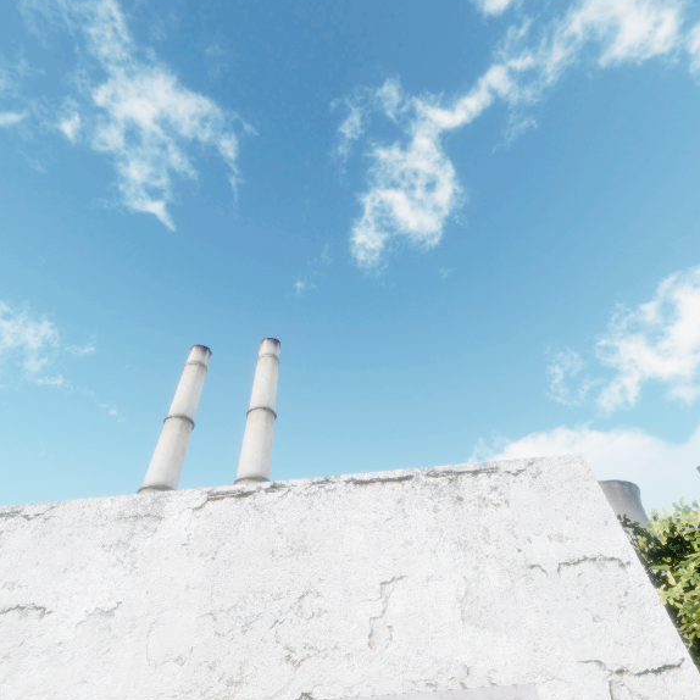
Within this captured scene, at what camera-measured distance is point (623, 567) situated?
5.18 metres

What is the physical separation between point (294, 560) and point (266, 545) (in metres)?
0.50

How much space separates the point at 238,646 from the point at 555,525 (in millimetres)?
4652

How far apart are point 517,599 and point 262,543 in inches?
142

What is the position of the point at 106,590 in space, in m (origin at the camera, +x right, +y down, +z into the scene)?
(-3.49, 3.51, 5.54)

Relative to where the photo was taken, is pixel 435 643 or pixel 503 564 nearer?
pixel 435 643

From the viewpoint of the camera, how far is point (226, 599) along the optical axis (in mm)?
5327

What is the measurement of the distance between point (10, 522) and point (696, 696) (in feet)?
32.0

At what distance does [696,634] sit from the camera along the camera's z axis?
7025mm

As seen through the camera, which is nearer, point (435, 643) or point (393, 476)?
point (435, 643)

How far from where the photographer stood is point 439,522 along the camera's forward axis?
229 inches

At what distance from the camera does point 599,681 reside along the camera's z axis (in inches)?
173

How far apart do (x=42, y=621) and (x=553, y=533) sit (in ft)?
23.9

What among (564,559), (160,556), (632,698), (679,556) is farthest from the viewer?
(679,556)

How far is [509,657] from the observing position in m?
4.62

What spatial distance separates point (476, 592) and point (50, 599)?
599 centimetres

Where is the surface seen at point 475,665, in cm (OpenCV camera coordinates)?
(149, 381, 460)

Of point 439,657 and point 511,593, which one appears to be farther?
point 511,593

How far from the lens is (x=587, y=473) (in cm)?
614

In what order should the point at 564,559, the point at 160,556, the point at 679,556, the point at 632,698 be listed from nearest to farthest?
the point at 632,698
the point at 564,559
the point at 160,556
the point at 679,556

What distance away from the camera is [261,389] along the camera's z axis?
33.3 meters

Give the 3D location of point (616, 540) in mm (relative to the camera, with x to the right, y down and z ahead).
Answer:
(3736, 2726, 5423)

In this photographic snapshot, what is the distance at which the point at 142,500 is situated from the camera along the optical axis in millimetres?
6480
